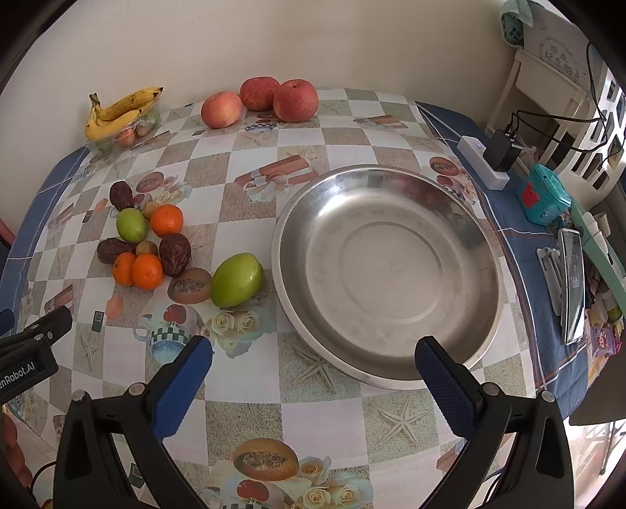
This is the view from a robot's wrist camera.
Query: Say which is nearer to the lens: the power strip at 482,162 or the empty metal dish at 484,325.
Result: empty metal dish
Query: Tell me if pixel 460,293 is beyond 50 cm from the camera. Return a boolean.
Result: false
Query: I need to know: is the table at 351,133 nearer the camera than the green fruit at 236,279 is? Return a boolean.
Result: false
